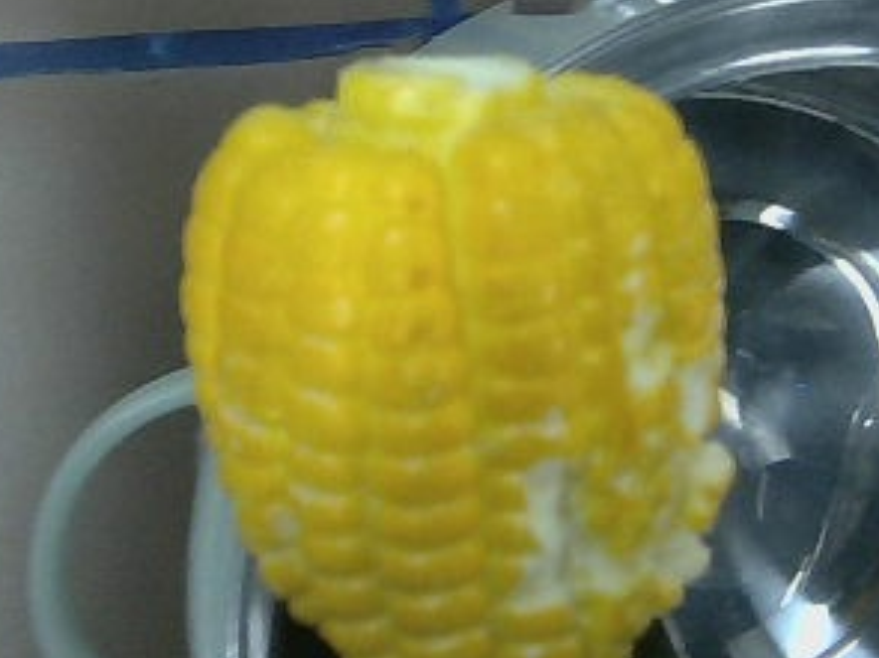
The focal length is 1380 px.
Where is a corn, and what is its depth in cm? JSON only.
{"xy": [451, 266], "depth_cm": 11.8}
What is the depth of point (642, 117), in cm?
13.1
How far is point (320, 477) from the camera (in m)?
0.120
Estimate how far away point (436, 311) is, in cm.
11.7
